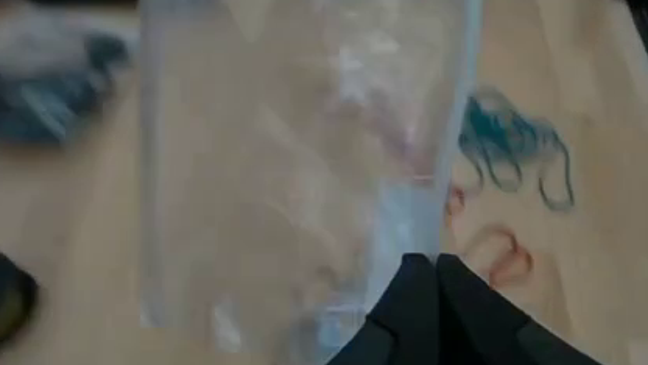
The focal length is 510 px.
Input: By how much does the camera's distance to the spot at pixel [119, 39] exceed its distance to the spot at pixel [44, 163] in inches?
Output: 2.9 in.
Input: What is the distance between the camera and the spot at pixel [547, 303] in inches?
Output: 14.9 in.
Input: What's the depth of the spot at pixel [525, 108] in this frame in inches?
Output: 19.2 in.
Input: Looking at this photo, what's the depth of the spot at pixel [33, 333] in inches?
Output: 15.0 in.
Input: What's the camera's distance to the spot at pixel [567, 334] in inches?
Output: 14.3 in.
